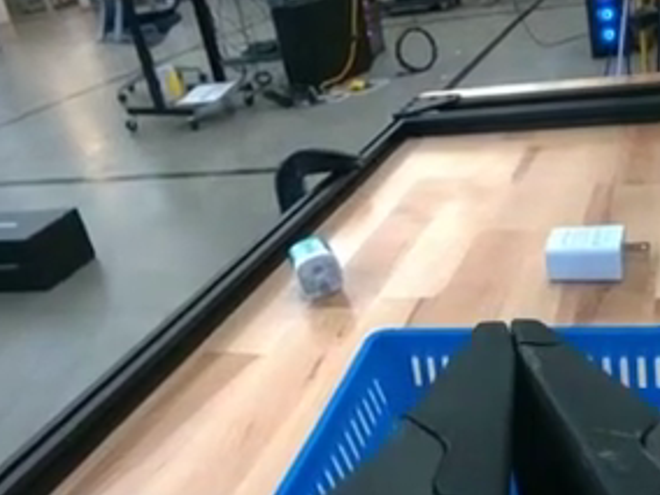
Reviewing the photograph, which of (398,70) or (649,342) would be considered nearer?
(649,342)

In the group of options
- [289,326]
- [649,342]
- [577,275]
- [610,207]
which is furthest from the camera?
[610,207]

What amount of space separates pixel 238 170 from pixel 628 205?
307.5cm

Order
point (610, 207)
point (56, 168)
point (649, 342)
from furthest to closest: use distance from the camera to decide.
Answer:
point (56, 168)
point (610, 207)
point (649, 342)

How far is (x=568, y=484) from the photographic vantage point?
0.073 m

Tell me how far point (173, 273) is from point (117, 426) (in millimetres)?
2286

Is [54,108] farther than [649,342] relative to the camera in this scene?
Yes

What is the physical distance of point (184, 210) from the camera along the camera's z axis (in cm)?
324.6

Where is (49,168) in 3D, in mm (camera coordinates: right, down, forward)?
(-1458, -424, 4217)

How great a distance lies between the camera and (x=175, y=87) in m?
4.458

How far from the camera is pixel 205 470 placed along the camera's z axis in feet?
1.256

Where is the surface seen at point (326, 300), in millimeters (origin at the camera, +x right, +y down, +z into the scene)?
(-1, 35, 511)

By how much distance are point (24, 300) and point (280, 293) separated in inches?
96.97

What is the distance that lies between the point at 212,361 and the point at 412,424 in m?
0.414

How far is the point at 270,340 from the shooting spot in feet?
1.574

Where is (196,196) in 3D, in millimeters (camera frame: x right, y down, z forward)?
(-561, -224, 3359)

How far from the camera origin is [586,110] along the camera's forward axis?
0.705 m

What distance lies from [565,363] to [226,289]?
45.8 cm

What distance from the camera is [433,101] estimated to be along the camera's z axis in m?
0.827

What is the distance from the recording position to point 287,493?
268mm

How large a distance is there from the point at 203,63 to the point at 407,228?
4421mm

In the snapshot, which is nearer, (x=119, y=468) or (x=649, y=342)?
(x=649, y=342)

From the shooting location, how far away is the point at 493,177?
64.4cm
